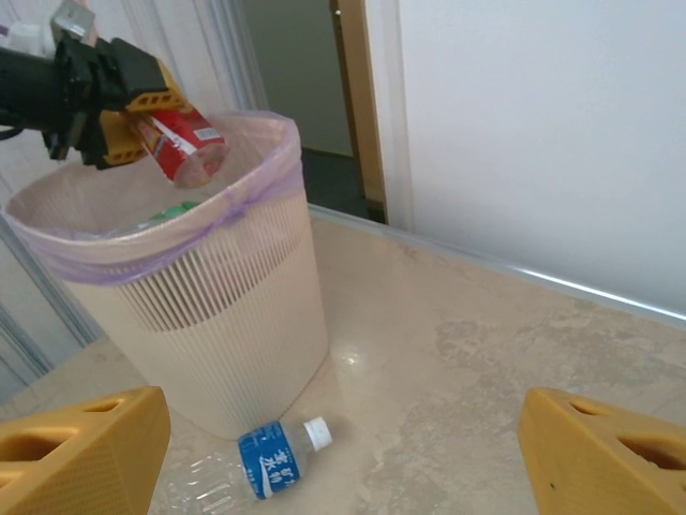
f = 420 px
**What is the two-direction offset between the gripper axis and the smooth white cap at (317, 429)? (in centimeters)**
2.7 left and 28.8 down

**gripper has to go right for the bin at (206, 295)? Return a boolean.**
False

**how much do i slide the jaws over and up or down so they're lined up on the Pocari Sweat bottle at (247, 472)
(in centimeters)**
9.2 left and 29.4 down

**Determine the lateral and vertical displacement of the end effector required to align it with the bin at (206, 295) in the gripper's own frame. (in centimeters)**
11.9 left and 12.2 down

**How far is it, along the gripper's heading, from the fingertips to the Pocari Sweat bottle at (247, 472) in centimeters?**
19.5

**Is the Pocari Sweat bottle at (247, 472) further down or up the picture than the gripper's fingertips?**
Down

